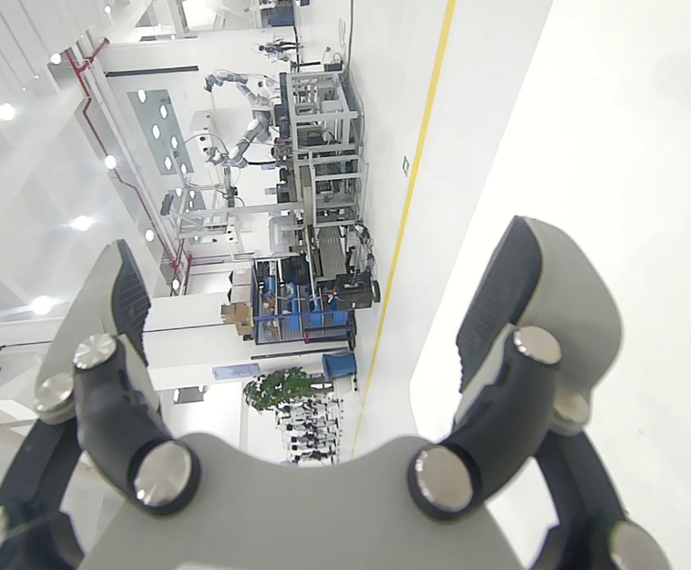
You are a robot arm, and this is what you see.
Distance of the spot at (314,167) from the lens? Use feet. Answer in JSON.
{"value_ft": 13.8}
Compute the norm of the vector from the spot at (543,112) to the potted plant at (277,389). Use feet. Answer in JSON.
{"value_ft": 21.0}
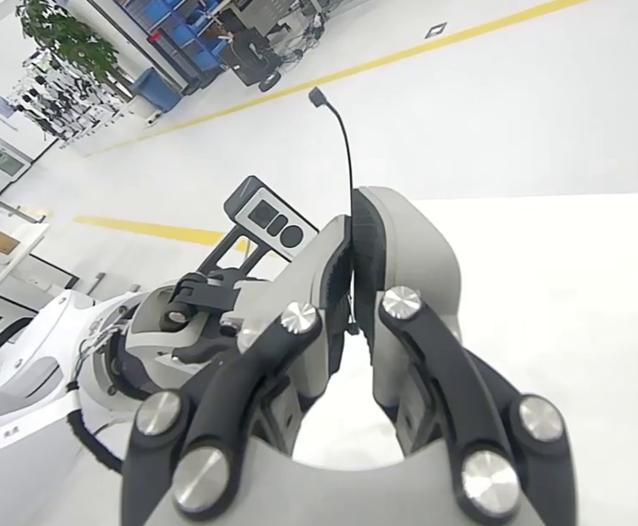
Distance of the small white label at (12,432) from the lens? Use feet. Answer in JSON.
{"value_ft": 0.7}
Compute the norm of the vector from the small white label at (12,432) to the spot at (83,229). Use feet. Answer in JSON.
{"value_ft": 15.3}
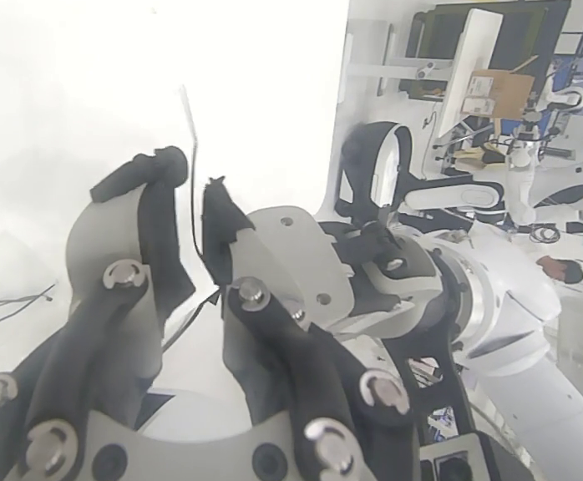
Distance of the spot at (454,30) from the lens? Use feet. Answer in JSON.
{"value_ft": 9.3}
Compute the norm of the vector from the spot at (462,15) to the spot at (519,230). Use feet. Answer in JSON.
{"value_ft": 5.1}
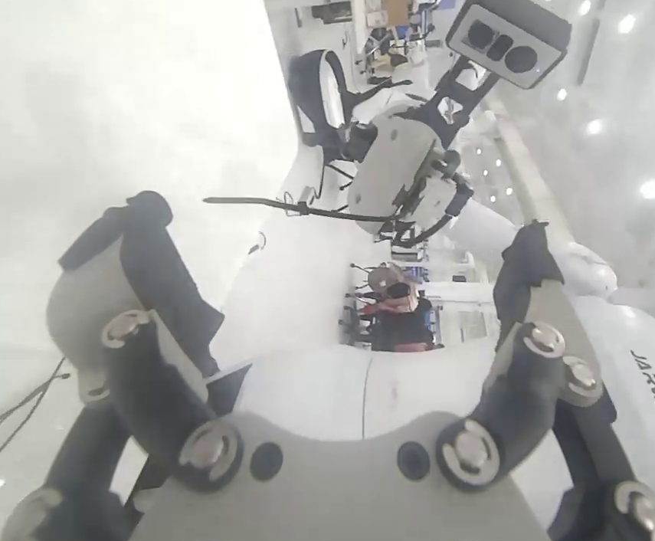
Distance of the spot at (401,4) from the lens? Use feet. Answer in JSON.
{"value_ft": 6.2}
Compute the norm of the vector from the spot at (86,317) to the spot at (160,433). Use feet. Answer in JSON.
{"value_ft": 0.1}
